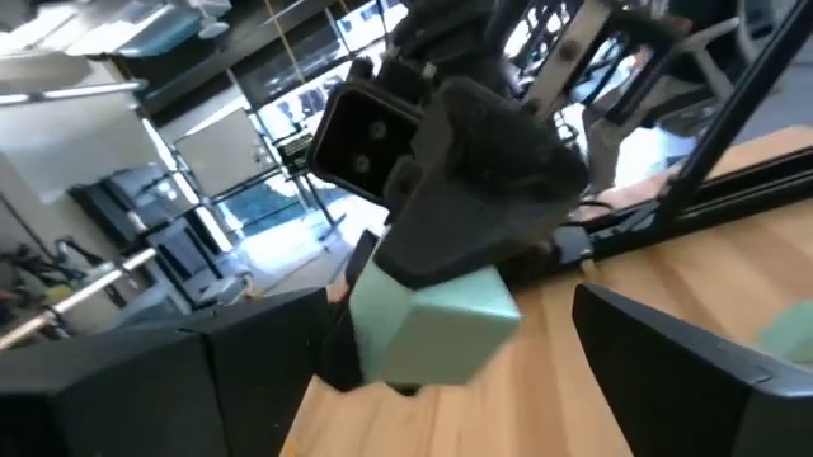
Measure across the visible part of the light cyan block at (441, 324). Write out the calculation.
Physical size ≈ 4.3 cm
Opposite edges: (354, 321), (516, 328)
Size in pixels = √((516 − 354)² + (328 − 321)²) = 162 px
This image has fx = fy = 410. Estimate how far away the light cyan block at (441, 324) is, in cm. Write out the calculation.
Depth = focal length × physical size ÷ size in pixels = 410 × 4.3 ÷ 162 = 10.9 cm
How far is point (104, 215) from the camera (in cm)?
343.9
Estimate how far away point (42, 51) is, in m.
3.591
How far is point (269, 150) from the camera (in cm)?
441.4
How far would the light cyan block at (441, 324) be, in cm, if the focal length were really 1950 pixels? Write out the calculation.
Depth = focal length × physical size ÷ size in pixels = 1950 × 4.3 ÷ 162 = 51.8 cm
